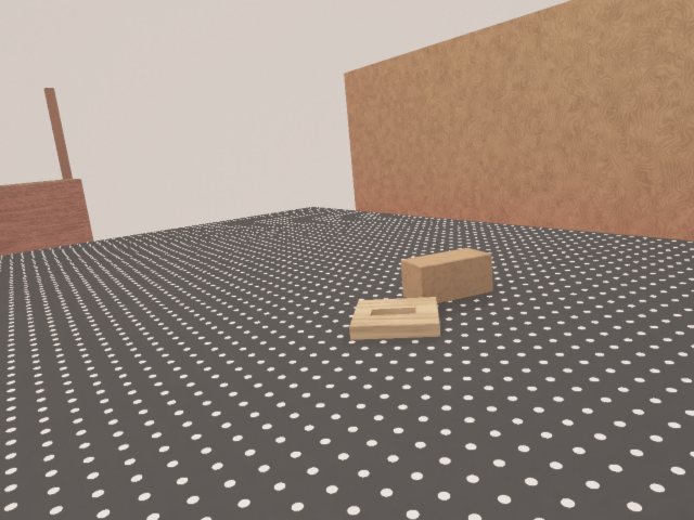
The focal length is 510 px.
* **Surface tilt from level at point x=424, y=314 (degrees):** 0°
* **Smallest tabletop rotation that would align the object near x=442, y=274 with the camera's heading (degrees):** 70°
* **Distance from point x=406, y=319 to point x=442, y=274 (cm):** 7.1cm
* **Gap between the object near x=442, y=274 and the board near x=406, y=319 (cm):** 0.4cm
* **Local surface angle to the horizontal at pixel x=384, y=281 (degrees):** 0°
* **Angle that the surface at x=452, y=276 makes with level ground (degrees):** 90°
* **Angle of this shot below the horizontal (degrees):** 12°
